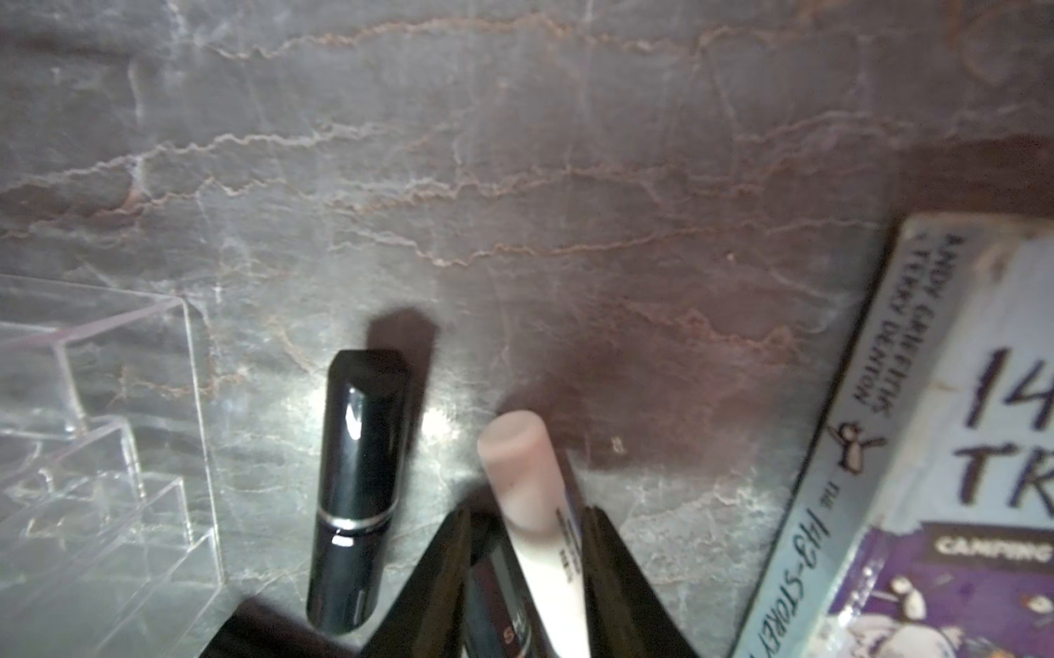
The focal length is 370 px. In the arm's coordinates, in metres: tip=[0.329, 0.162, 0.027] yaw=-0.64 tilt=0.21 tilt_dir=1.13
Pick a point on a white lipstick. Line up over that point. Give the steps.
White lipstick: at (536, 513)
Spot straight below the gripper: (522, 531)
Gap right in the picture ≈ 0.003 m
Gap up in the picture ≈ 0.006 m
Picture right, in the arm's axes = (cos(yaw), sin(yaw)) = (cos(-0.64), sin(-0.64)) = (0.802, -0.597)
Picture up, in the arm's axes = (-sin(yaw), cos(yaw)) = (0.597, 0.802)
Move = gap right * picture right + gap up * picture up = 0.003 * (0.802, -0.597) + 0.006 * (0.597, 0.802) = (0.006, 0.003) m
Goal = tip + move = (0.329, 0.162) + (0.006, 0.003) = (0.335, 0.165) m
Length of the move = sqrt(0.006^2 + 0.003^2) = 0.007 m
Lined up before the move (within 0.02 m)? 0.007 < 0.02, so yes
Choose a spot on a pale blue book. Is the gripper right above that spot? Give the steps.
Pale blue book: at (941, 455)
Spot straight below the gripper: (522, 531)
Gap right in the picture ≈ 0.092 m
Gap up in the picture ≈ 0.026 m
Picture right, in the arm's axes = (cos(yaw), sin(yaw)) = (cos(-0.64), sin(-0.64)) = (0.802, -0.597)
Picture up, in the arm's axes = (-sin(yaw), cos(yaw)) = (0.597, 0.802)
Move = gap right * picture right + gap up * picture up = 0.092 * (0.802, -0.597) + 0.026 * (0.597, 0.802) = (0.089, -0.034) m
Goal = tip + move = (0.329, 0.162) + (0.089, -0.034) = (0.418, 0.128) m
Length of the move = sqrt(0.089^2 + (-0.034)^2) = 0.095 m
Lined up (within 0.02 m)? 0.095 >= 0.02, so no
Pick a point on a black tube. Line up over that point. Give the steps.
Black tube: at (502, 599)
Spot straight below the gripper: (522, 531)
Gap right in the picture ≈ -0.006 m
Gap up in the picture ≈ -0.024 m
Picture right, in the arm's axes = (cos(yaw), sin(yaw)) = (cos(-0.64), sin(-0.64)) = (0.802, -0.597)
Picture up, in the arm's axes = (-sin(yaw), cos(yaw)) = (0.597, 0.802)
Move = gap right * picture right + gap up * picture up = -0.006 * (0.802, -0.597) + (-0.024) * (0.597, 0.802) = (-0.019, -0.016) m
Goal = tip + move = (0.329, 0.162) + (-0.019, -0.016) = (0.310, 0.146) m
Length of the move = sqrt((-0.019)^2 + (-0.016)^2) = 0.025 m
Lined up before the move (within 0.02 m)? 0.025 >= 0.02, so no
